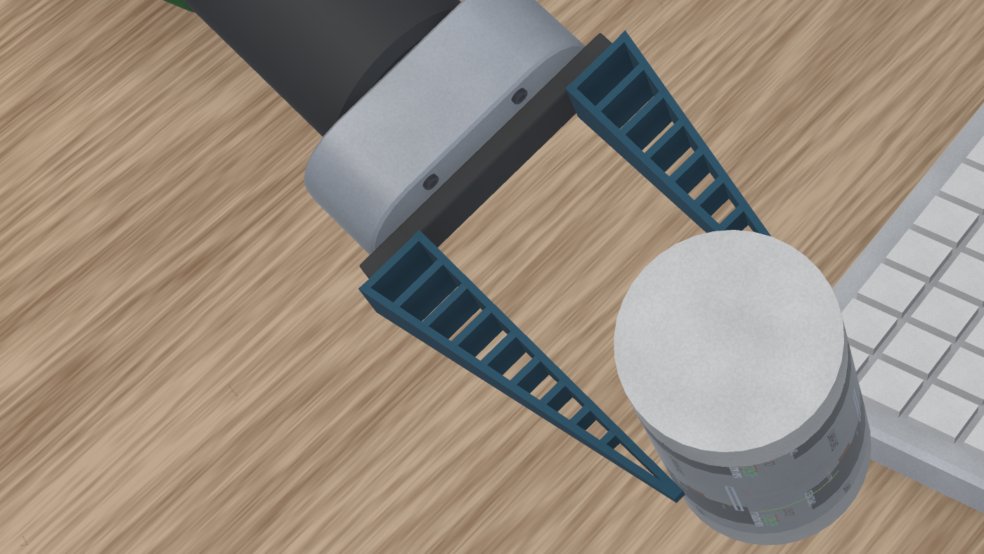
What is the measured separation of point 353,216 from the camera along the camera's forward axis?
0.803 m

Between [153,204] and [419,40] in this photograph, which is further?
[153,204]

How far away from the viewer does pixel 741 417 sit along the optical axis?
0.702m

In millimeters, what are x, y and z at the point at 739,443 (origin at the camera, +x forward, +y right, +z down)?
(700, 59, 40)

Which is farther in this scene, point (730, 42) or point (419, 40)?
point (730, 42)

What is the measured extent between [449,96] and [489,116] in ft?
0.040

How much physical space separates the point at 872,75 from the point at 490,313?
0.282m

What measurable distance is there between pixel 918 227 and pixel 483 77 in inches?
8.29

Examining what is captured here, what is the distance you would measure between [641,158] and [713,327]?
3.95 inches

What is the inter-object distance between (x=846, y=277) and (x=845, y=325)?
2.4 cm

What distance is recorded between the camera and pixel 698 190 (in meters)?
0.985

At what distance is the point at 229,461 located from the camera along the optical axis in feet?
2.943

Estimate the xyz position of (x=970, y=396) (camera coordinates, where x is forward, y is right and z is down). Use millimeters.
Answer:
(899, 147, 37)

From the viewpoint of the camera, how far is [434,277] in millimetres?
801

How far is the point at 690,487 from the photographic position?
757 millimetres

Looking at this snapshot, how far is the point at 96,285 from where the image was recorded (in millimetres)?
950

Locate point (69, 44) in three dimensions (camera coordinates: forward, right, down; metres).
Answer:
(1.033, -0.149, -0.082)

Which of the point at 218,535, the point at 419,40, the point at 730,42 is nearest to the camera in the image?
the point at 419,40

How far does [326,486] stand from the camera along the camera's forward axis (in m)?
0.891

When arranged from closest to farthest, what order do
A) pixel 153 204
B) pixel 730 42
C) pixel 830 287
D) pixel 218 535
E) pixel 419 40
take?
pixel 830 287 < pixel 419 40 < pixel 218 535 < pixel 153 204 < pixel 730 42

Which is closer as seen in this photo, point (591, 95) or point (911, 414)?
point (591, 95)

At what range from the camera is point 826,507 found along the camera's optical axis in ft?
2.559
